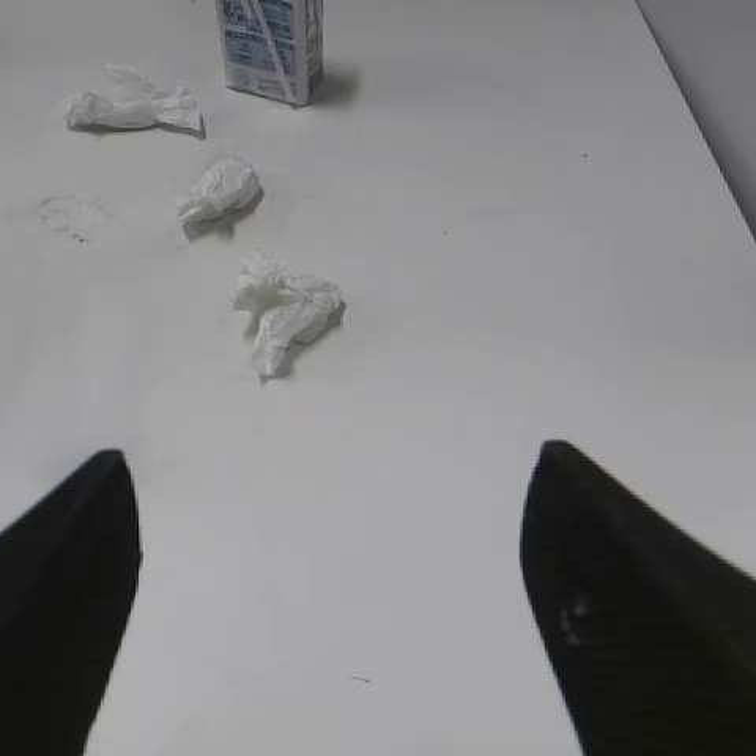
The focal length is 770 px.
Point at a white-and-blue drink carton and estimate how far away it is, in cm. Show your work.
Pixel: (271, 46)
Edges: (224, 54), (322, 54)
Span in pixels = 322 - 224 = 98 px
True span ~ 6.7 cm
Depth = focal length * true span / span in pixels = 770 * 6.7 / 98 = 52.6 cm
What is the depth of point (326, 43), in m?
0.595
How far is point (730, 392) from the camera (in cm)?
39.1
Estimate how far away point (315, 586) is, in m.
0.327
